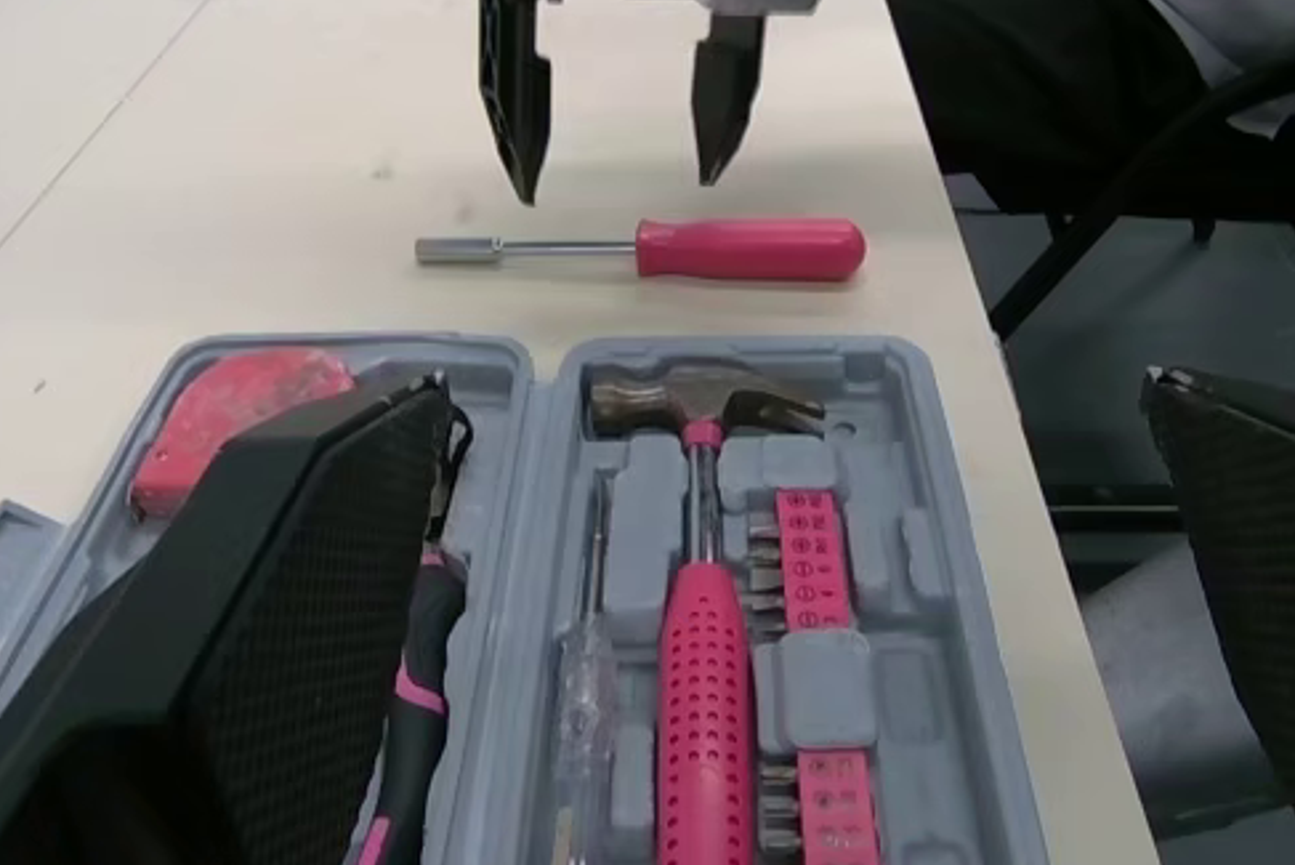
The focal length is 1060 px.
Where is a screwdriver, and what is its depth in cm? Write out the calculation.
Location: (777, 248)
Edges: (416, 250), (865, 250)
Apparent size = 865 - 416 = 449 px
Real size: about 17.2 cm
Distance = focal length * real size / apparent size = 1060 * 17.2 / 449 = 40.6 cm
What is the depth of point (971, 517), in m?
0.306
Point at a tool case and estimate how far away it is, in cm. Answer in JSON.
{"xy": [913, 693], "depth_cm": 25.6}
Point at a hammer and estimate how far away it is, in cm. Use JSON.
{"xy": [700, 400], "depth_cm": 33.0}
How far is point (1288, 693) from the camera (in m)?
0.079
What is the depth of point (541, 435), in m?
0.317
